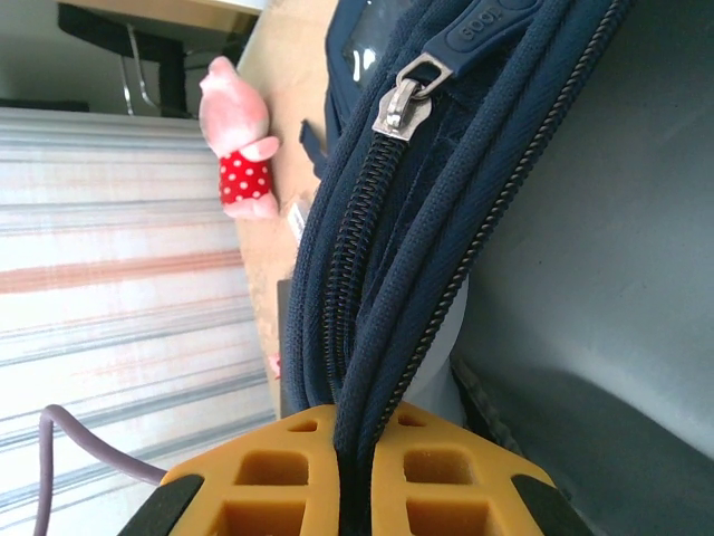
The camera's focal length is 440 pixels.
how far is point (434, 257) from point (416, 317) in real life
It's about 0.010 m.

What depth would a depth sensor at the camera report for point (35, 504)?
I'd estimate 0.589 m.

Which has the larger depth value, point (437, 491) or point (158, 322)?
Point (158, 322) is further away.

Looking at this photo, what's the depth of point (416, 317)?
0.069 m.

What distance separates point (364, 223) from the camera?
Approximately 0.082 m.

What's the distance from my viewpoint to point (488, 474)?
Its depth is about 0.063 m.

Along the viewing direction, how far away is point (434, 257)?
Estimated at 0.068 m.

